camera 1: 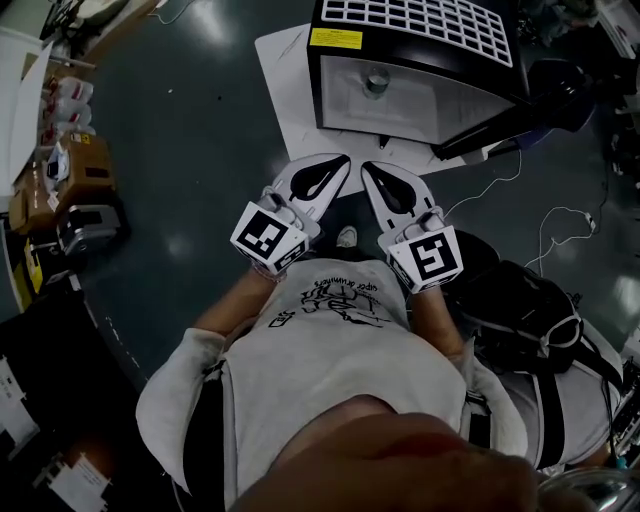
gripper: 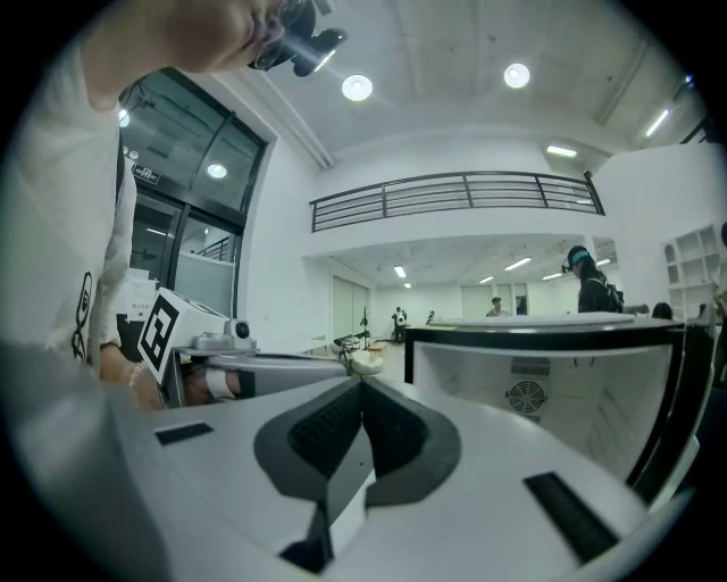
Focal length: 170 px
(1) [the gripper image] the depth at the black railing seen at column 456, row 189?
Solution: 2.72m
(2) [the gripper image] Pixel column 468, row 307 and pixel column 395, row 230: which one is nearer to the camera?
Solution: pixel column 395, row 230
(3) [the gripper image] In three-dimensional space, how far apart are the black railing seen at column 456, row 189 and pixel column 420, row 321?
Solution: 5.57m
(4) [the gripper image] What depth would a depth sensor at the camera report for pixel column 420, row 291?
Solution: 7.27m
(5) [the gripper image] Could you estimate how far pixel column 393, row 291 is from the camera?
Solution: 7.67m
